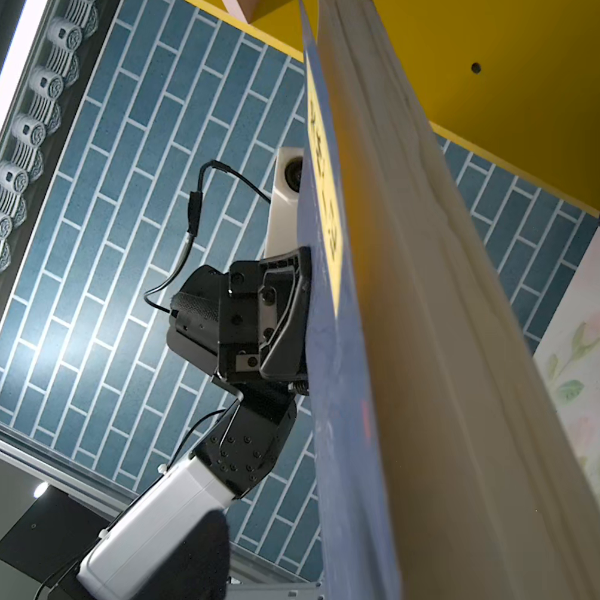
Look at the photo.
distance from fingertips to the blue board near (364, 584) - 2.7cm
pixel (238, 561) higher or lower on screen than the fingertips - lower
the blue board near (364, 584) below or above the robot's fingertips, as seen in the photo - below
